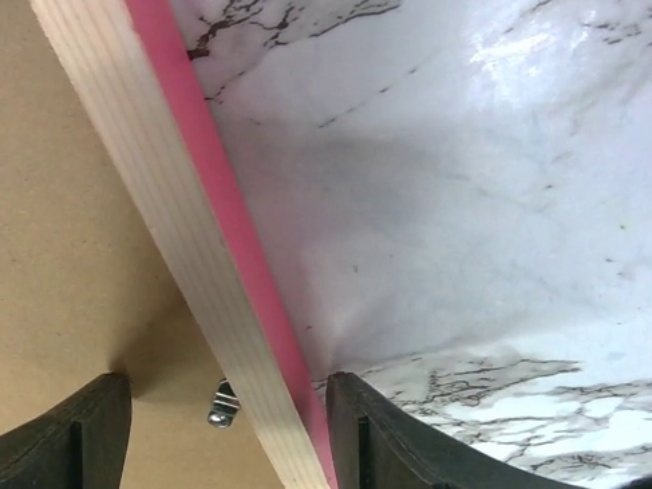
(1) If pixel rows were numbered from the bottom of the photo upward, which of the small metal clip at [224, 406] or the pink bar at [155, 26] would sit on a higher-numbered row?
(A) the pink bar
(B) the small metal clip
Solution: A
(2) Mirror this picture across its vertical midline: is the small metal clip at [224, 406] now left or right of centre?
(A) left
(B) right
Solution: B
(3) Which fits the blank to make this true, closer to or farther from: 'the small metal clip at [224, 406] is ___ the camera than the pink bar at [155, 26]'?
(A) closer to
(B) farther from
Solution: B
